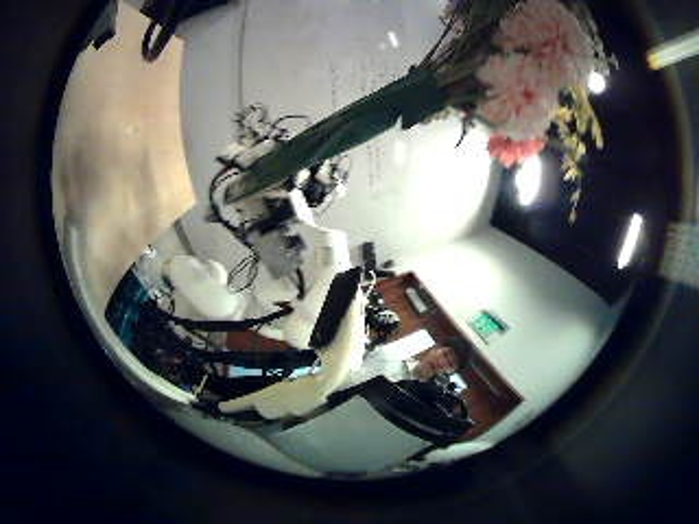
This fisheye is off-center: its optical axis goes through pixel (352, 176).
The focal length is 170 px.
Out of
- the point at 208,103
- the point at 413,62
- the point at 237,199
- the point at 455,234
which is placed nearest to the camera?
the point at 237,199

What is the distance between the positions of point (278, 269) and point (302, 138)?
15.6cm

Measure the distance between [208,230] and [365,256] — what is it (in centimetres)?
134.0

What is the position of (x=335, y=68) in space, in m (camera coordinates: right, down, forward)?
(-0.115, -0.745, 1.006)

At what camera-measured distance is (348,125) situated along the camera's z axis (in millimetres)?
128

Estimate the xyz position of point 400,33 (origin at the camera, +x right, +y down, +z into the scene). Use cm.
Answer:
(39.9, -117.5, 104.2)

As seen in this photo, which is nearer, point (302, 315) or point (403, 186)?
point (302, 315)

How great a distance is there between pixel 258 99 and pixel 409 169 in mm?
1220

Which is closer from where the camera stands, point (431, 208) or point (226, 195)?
point (226, 195)

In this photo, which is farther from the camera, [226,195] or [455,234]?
[455,234]

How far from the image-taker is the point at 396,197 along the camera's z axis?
1.328 metres

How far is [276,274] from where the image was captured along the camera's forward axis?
17.2cm

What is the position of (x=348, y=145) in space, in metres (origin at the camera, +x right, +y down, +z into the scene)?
(-0.003, -0.027, 0.139)

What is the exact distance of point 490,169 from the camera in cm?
157.2

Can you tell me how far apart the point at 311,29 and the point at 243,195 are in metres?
1.279

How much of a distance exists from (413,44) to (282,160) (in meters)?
1.561

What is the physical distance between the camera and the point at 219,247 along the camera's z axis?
3.489ft

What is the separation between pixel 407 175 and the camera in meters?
1.304

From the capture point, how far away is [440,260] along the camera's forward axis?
1.487m

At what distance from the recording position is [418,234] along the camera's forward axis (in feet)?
4.932

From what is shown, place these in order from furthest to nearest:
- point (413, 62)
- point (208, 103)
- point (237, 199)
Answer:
point (413, 62) → point (208, 103) → point (237, 199)

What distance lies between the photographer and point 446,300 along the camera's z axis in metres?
1.048

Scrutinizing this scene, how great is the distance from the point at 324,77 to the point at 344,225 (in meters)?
1.099
